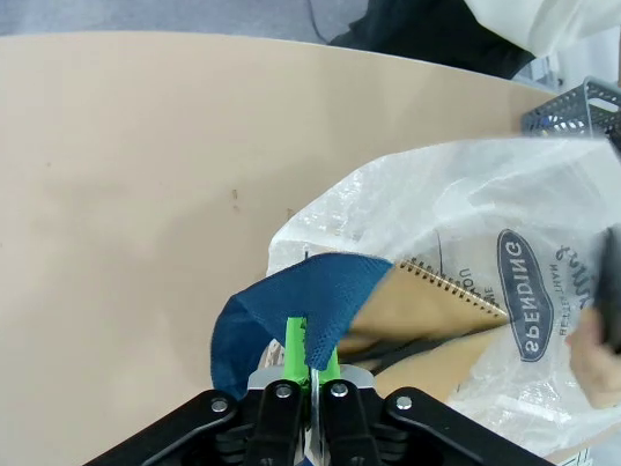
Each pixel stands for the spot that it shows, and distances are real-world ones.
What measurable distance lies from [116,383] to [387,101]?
410 mm

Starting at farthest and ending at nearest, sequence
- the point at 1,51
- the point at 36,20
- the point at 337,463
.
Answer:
the point at 36,20
the point at 1,51
the point at 337,463

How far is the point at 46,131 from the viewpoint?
0.35m

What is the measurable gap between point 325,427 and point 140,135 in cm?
35.3

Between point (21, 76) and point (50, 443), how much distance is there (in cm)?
38.1

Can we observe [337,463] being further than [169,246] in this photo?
No

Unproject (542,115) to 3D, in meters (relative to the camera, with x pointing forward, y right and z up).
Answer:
(0.457, 0.291, 0.147)

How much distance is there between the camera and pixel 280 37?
1.25 metres

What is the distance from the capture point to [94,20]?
3.542 feet

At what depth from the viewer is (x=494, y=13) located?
489 mm

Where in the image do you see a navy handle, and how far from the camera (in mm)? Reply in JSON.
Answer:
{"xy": [287, 310], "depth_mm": 153}

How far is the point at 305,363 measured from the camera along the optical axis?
130 millimetres

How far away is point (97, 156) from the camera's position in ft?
1.19

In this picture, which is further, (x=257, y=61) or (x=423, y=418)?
(x=257, y=61)

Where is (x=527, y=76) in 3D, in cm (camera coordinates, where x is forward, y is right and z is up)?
(135.6, 81.4, 58.3)

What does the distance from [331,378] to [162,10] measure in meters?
1.34

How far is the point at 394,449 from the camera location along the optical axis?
3.99 inches

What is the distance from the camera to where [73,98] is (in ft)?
1.16
